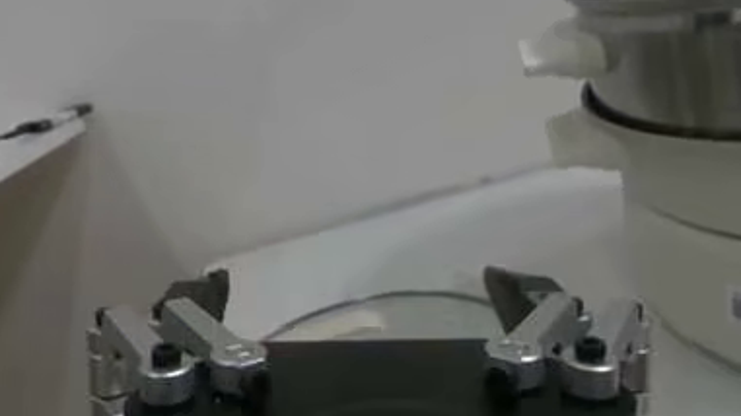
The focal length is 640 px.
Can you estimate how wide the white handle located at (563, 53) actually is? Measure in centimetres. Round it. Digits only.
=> 5
